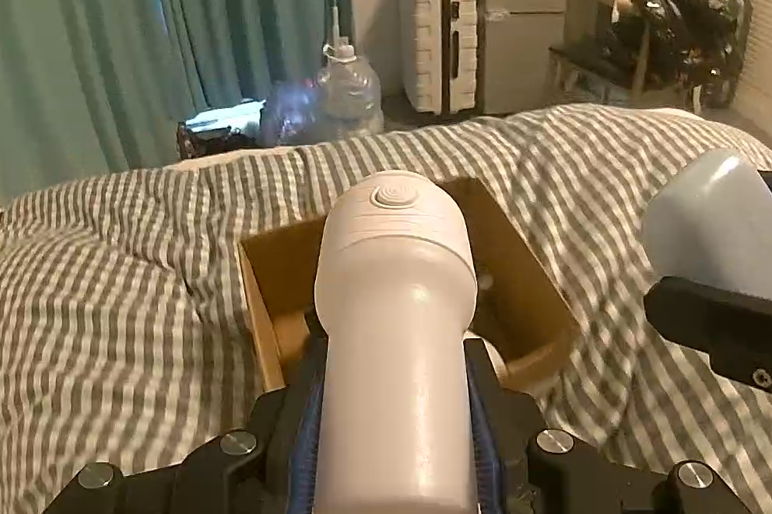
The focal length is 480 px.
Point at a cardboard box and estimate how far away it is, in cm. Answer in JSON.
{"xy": [525, 318], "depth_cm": 38.7}
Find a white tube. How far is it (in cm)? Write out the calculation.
Pixel: (395, 276)
Opposite edges: (328, 356), (463, 356)
Span in pixels = 463 - 328 = 135 px
Physical span: about 2.9 cm
Distance from the camera = focal length * physical span / span in pixels = 480 * 2.9 / 135 = 10.3 cm
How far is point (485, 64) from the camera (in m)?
1.998
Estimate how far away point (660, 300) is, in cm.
10.3
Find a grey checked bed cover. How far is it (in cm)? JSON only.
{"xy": [97, 339], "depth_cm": 37.3}
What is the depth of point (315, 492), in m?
0.077
